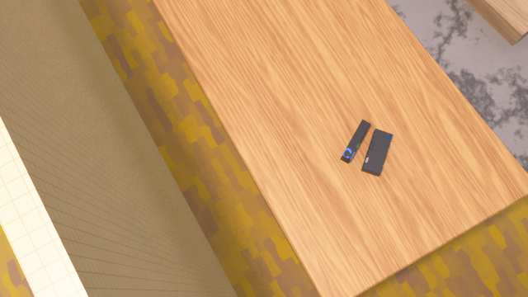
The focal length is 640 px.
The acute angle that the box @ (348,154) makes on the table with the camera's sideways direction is 60°.
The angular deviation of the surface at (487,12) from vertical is 0°.
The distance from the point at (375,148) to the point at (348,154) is 1.5in.
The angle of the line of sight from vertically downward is 13°.
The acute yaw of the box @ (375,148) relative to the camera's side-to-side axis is 70°.
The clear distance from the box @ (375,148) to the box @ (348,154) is 0.3in.
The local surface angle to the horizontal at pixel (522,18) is 0°.
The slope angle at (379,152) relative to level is 0°.
